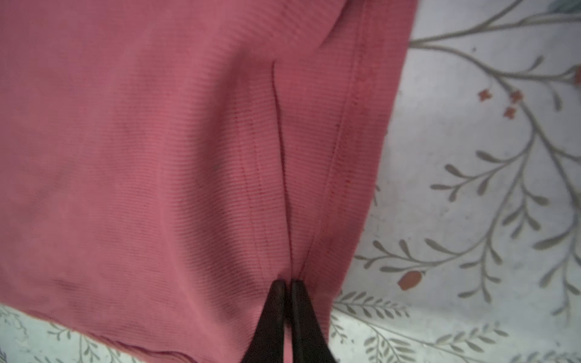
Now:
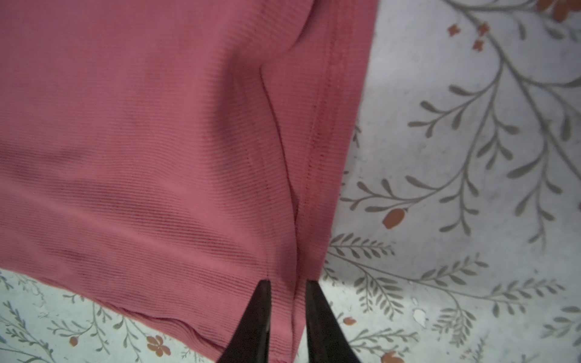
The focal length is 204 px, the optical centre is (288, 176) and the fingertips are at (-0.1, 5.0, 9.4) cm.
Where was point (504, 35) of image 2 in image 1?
[538, 105]
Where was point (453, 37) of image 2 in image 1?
[483, 102]
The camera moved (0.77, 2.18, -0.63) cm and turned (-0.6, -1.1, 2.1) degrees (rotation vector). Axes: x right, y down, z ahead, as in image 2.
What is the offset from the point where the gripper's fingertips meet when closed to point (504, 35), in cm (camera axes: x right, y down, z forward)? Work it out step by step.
In image 1: (538, 105)
Lens distortion: small
Corrected for the turn = (538, 105) rotated by (0.6, 1.1, -2.1) degrees = (546, 91)
Shift in y = 91 - 35 = 56 px
Pixels from centre = 91 - 176 = -85 px
Depth = (focal length * move down - pixels from centre * move ahead) / shift = (204 * 2.18 - (-85) * (-0.63)) / 56 = (444.72 - 53.55) / 56 = 391.17 / 56 = 7.0 cm
Right of the camera ~ 7.5 cm
Down from the camera ~ -4.6 cm
From the fingertips = (right, down, depth) - fingertips = (7.5, -4.6, 7.0) - (-0.1, 5.0, 9.4) = (7.6, -9.6, -2.4) cm
Between the fingers? no
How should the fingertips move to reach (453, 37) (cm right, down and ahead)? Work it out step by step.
In image 1: (483, 102)
Lens distortion: small
Corrected for the turn = (483, 102) rotated by (0.6, 1.1, -2.1) degrees = (488, 91)
Shift in y = 91 - 37 = 54 px
Pixels from centre = 91 - 176 = -85 px
Depth = (focal length * move down - pixels from centre * move ahead) / shift = (204 * 2.18 - (-85) * (-0.63)) / 54 = (444.72 - 53.55) / 54 = 391.17 / 54 = 7.2 cm
Right of the camera ~ 5.9 cm
Down from the camera ~ -4.7 cm
From the fingertips = (right, down, depth) - fingertips = (5.9, -4.7, 7.2) - (-0.1, 5.0, 9.4) = (6.0, -9.7, -2.2) cm
Between the fingers? no
